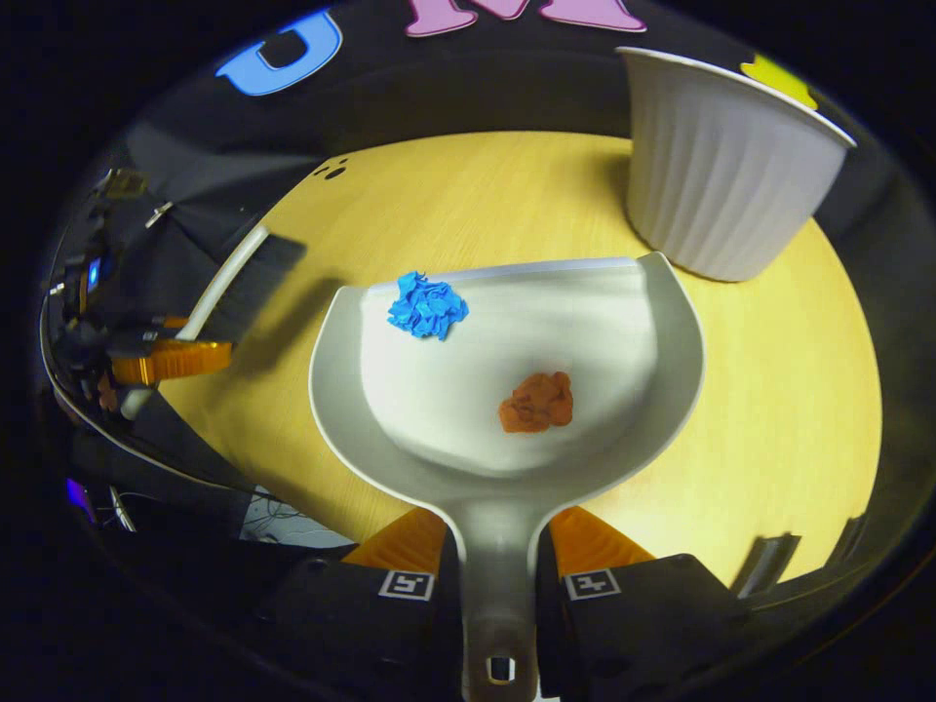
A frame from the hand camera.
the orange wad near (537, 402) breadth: 39mm
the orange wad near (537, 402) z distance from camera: 159mm
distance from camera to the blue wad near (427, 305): 179mm
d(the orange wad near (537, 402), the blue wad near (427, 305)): 90mm
